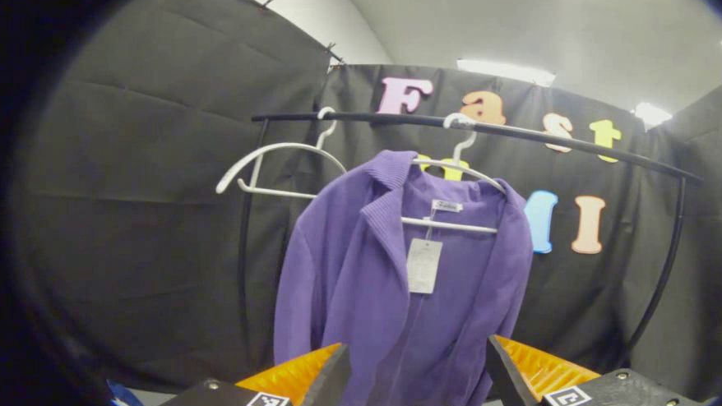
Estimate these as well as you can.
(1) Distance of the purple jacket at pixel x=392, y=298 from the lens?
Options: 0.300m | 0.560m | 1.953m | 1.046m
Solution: 0.300m
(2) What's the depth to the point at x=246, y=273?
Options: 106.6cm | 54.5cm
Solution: 106.6cm
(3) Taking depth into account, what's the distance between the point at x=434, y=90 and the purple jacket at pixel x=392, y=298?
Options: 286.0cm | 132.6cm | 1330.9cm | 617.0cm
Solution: 132.6cm
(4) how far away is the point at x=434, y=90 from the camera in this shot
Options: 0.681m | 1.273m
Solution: 1.273m
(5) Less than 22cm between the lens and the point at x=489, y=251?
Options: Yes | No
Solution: No
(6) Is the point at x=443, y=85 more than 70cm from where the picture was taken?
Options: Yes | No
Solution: Yes
